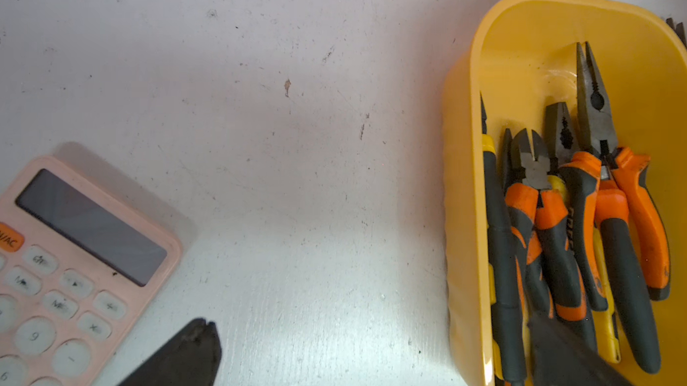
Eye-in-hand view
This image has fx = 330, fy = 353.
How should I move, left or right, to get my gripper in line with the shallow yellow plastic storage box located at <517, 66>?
Right.
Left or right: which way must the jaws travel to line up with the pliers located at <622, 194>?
Right.
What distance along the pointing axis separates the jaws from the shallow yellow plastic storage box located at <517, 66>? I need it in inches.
7.5in.
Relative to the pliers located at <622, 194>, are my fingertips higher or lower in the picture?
Lower.
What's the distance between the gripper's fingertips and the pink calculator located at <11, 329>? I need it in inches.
7.4in.
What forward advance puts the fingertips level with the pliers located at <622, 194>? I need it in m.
0.120m.
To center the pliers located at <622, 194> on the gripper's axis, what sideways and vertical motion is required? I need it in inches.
6.6in right, 1.3in down.
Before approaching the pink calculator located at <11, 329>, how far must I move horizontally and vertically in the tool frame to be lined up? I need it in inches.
6.8in left, 2.2in down.
